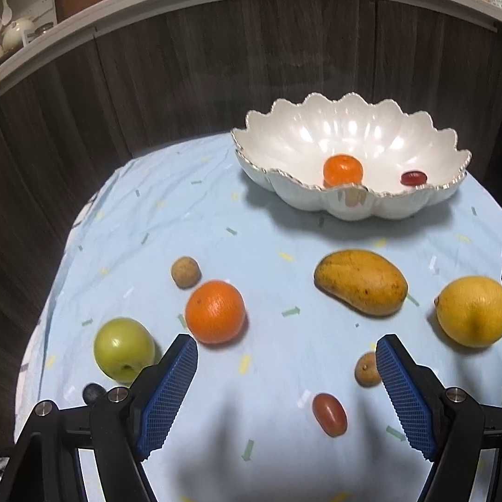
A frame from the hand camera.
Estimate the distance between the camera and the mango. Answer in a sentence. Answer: The mango sits about 20.4 cm away.
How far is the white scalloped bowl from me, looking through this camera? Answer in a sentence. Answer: The camera is 23.9 cm from the white scalloped bowl.
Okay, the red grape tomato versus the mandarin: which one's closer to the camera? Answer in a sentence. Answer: The red grape tomato is closest.
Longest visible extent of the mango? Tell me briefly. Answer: Best guess, 7.3 cm.
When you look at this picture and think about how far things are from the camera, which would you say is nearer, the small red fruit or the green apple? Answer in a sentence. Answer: Pretty sure it's the green apple.
